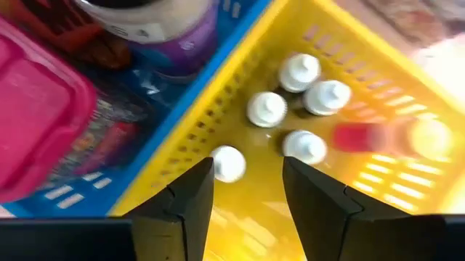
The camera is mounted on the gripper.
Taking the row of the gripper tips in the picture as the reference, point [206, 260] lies below it.
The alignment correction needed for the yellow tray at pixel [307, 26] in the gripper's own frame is 3 cm right and 6 cm up.
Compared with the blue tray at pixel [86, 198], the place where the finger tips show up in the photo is higher.
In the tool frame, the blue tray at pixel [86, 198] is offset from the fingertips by 8 cm left, 1 cm down and 0 cm back.
